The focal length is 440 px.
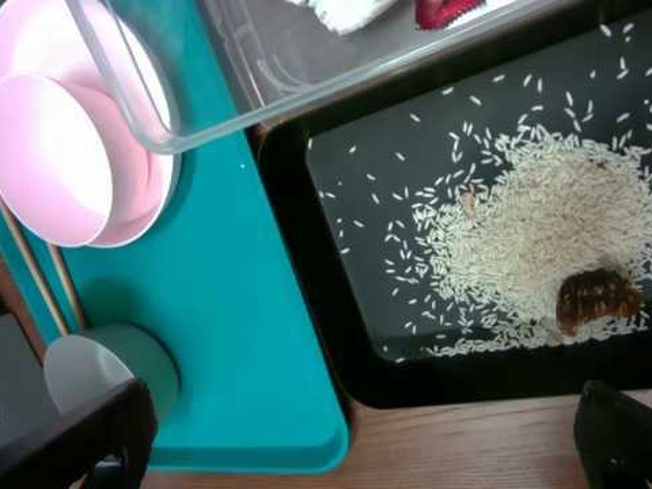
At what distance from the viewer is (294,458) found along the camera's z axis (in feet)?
1.226

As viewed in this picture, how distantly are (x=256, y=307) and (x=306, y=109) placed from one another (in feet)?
0.556

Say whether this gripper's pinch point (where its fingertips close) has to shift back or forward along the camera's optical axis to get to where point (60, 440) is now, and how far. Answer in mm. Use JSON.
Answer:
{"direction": "back", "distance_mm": 24}

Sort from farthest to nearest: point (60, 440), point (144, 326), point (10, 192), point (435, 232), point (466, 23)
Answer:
point (144, 326), point (10, 192), point (435, 232), point (466, 23), point (60, 440)

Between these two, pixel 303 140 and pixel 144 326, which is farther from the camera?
pixel 144 326

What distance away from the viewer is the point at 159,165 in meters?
0.330

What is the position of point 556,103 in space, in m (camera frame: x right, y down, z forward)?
(0.119, -0.073, 0.217)

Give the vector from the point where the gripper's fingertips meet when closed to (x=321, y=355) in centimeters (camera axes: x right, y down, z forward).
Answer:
(-1.1, 4.9, 23.8)

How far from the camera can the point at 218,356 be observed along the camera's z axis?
1.257 feet

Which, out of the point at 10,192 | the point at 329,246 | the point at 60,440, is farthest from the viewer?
the point at 10,192

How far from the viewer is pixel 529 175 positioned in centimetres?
23.3

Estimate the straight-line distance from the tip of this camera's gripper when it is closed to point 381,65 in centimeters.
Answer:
11.5

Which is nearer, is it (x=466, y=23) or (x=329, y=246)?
(x=466, y=23)

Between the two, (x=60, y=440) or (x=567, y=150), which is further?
(x=567, y=150)

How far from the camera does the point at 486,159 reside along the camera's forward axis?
0.790 feet

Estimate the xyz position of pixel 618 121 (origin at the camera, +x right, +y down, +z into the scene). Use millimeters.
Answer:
(147, -62, 208)

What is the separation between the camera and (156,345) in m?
0.399

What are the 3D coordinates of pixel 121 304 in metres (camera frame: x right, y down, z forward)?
(-0.183, 0.054, 0.412)

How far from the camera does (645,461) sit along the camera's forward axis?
0.222ft

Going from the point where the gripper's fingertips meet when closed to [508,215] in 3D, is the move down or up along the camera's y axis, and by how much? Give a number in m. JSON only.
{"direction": "up", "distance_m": 0.051}

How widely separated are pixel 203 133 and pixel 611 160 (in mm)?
200

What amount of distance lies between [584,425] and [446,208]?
7.21 inches

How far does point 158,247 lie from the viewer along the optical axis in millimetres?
372

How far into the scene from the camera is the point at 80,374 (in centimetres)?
42.4

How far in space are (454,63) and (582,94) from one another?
0.218 feet

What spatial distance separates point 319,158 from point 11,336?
40.9 cm

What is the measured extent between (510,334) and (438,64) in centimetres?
16.7
